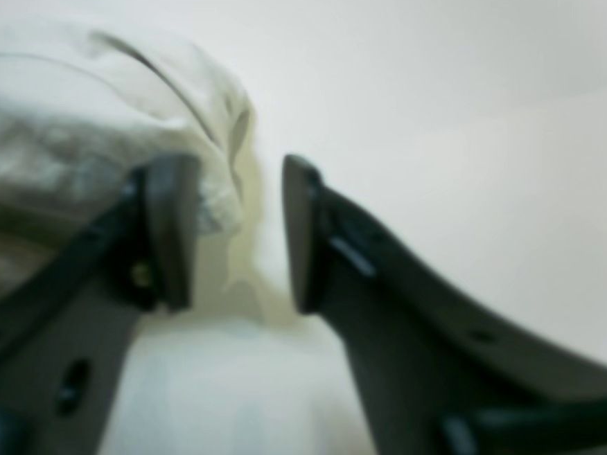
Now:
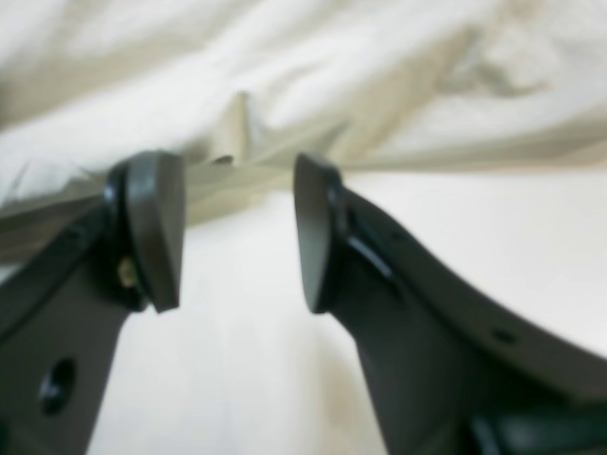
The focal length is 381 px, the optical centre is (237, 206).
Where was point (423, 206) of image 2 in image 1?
hidden
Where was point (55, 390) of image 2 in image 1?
on the gripper
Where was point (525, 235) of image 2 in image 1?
hidden
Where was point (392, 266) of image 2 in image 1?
on the gripper
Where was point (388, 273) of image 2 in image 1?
on the gripper
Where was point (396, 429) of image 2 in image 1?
on the gripper
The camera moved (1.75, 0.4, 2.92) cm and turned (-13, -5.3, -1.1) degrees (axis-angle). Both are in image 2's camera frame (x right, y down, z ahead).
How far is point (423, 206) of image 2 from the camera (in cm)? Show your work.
Match in image 1: hidden, so can't triangulate
Depth by eye ≈ 17.9 cm
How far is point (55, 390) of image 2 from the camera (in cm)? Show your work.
Match in image 1: it moves with the camera, so can't triangulate
Depth by eye ≈ 6.8 cm
